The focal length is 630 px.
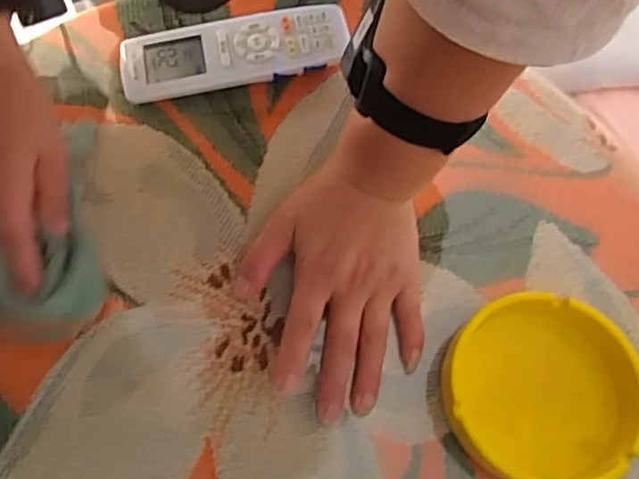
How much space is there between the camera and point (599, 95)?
0.52 meters

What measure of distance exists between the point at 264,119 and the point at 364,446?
22.5cm

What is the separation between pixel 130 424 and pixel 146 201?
0.14 m

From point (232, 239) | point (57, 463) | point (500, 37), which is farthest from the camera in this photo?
point (232, 239)

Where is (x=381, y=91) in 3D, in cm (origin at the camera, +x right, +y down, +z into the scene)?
(3.1, -7.7, 32.7)

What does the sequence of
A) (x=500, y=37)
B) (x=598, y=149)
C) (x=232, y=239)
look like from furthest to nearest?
(x=598, y=149) > (x=232, y=239) > (x=500, y=37)

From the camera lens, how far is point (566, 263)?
1.365 ft

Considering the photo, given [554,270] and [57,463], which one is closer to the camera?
[57,463]

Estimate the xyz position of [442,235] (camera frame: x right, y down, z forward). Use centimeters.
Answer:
(7.9, -0.3, 41.9)

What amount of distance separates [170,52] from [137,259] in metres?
0.15

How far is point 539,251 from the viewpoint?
16.52 inches

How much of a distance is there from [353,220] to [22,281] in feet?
0.64

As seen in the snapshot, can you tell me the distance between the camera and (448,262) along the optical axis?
0.41m

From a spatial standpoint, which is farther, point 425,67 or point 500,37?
point 425,67

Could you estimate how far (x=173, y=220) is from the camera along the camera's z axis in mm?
407

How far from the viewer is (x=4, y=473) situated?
346 millimetres

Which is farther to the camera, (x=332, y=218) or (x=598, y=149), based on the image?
(x=598, y=149)

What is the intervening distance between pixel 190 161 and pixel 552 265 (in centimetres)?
24.6

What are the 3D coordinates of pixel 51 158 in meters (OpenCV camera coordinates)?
(-0.167, -0.051, 0.375)

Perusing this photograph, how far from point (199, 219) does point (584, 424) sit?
259mm

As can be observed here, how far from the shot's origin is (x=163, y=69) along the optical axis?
42.8 cm

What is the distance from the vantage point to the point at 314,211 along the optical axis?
382mm

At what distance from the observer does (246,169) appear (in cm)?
42.5
